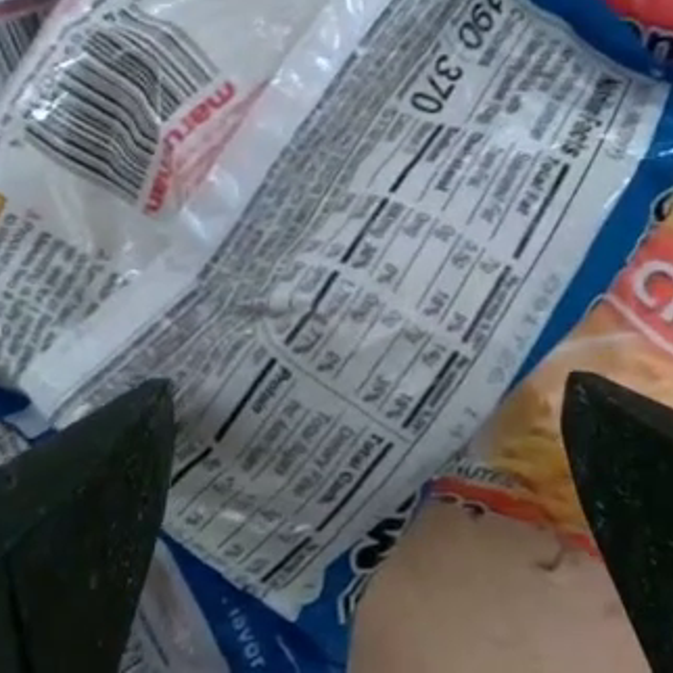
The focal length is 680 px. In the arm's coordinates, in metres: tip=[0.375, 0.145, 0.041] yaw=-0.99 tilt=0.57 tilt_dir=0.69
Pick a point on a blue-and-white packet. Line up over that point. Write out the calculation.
Blue-and-white packet: at (327, 276)
Going straight down, the gripper lands at: (370, 414)
Gap right in the picture ≈ -0.006 m
Gap up in the picture ≈ 0.018 m
Picture right, in the arm's axes = (cos(yaw), sin(yaw)) = (cos(-0.99), sin(-0.99)) = (0.549, -0.836)
Picture up, in the arm's axes = (-sin(yaw), cos(yaw)) = (0.836, 0.549)
Move = gap right × picture right + gap up × picture up = -0.006 × (0.549, -0.836) + 0.018 × (0.836, 0.549) = (0.012, 0.015) m
Target = tip + move = (0.375, 0.145) + (0.012, 0.015) = (0.387, 0.160) m
Distance to move = √(0.012² + 0.015²) = 0.019 m
Lined up before moving (within 0.02 m)? 0.019 < 0.02, so yes
